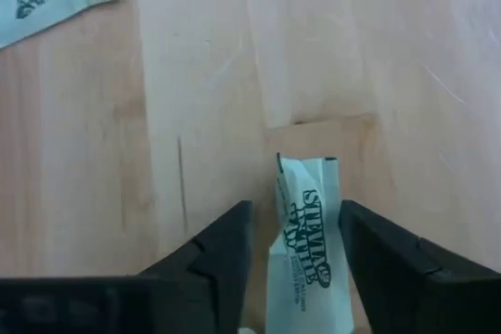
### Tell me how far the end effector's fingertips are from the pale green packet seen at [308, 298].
28 millimeters

